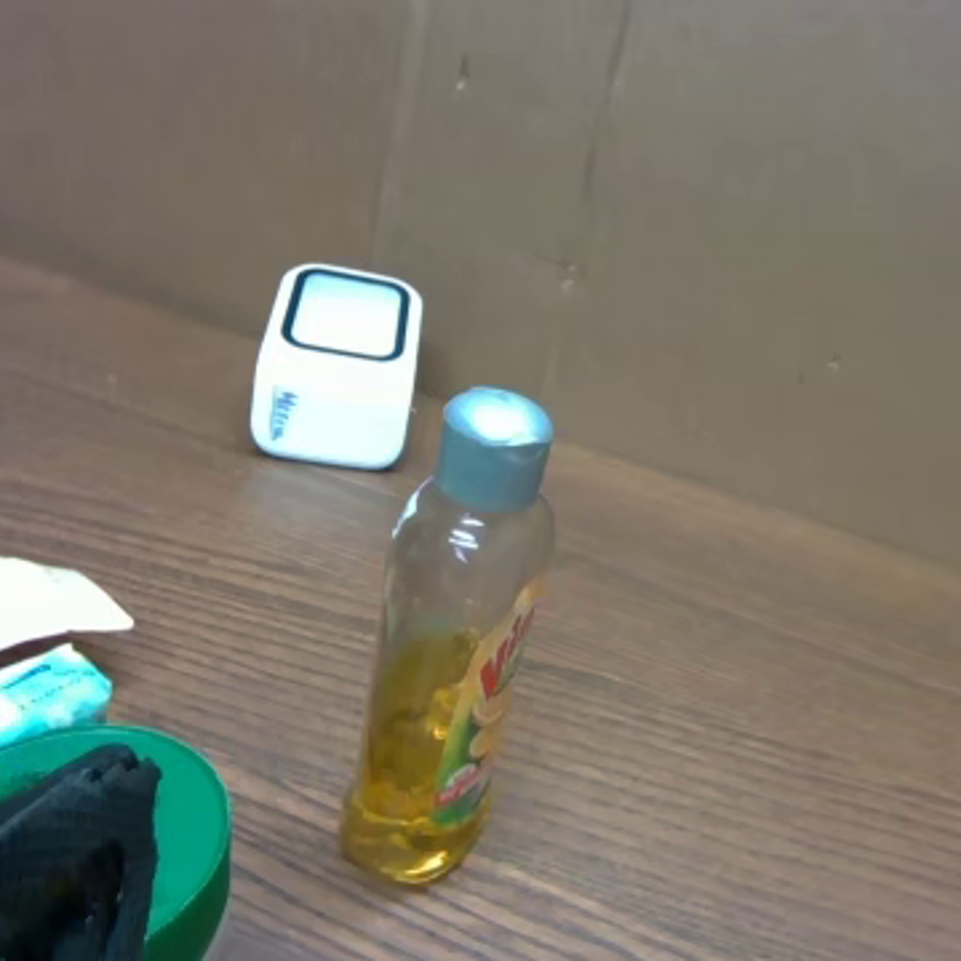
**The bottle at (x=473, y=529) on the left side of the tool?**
yes

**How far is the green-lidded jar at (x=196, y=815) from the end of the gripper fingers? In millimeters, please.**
about 143 mm

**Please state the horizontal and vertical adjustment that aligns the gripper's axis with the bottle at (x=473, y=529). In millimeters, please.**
39 mm to the left and 41 mm down

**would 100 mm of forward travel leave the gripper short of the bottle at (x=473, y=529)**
yes

